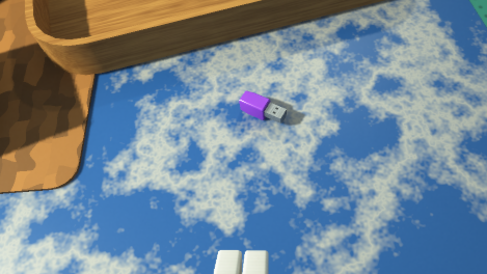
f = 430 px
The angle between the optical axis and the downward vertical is 32 deg.
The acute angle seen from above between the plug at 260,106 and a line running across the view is 30 deg.
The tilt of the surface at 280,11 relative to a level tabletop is 90 deg.
